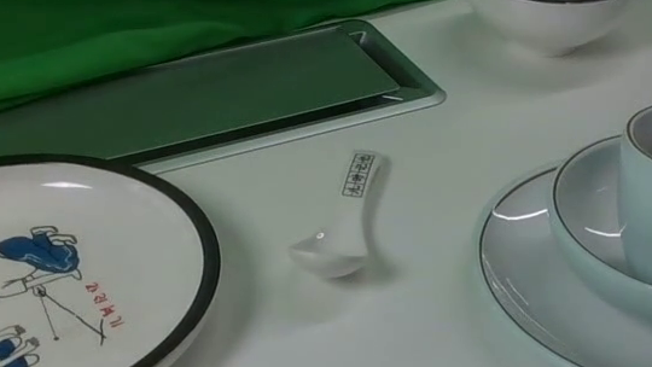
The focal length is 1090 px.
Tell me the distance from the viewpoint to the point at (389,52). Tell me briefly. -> The distance from the camera to the point at (389,52) is 69.6 centimetres.
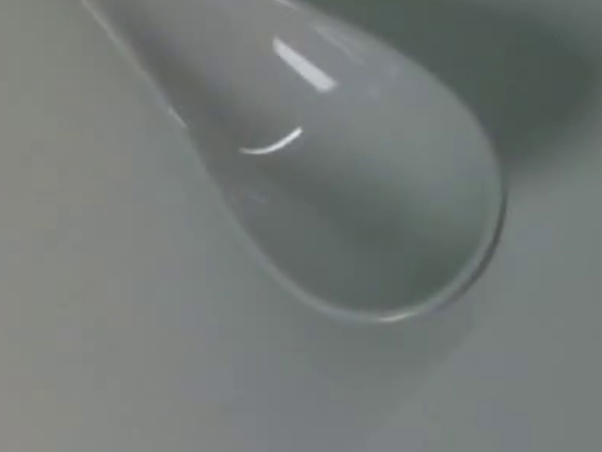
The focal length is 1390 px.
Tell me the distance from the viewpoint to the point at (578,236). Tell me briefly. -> The distance from the camera to the point at (578,236) is 22.8 centimetres.
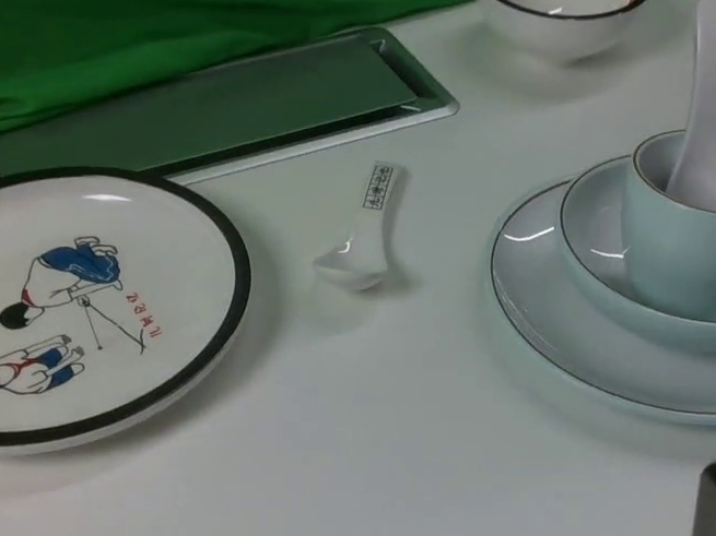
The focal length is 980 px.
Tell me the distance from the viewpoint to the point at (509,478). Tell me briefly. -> The distance from the camera to the point at (509,478) is 41.8 centimetres.
